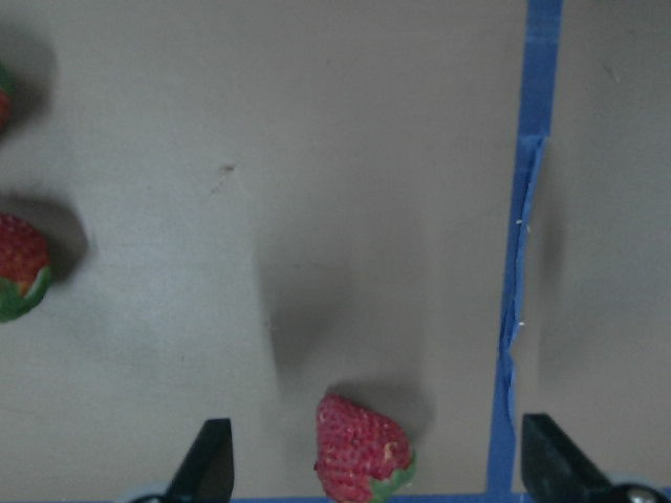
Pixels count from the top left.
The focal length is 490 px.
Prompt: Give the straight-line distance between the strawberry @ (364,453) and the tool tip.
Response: 0.4in

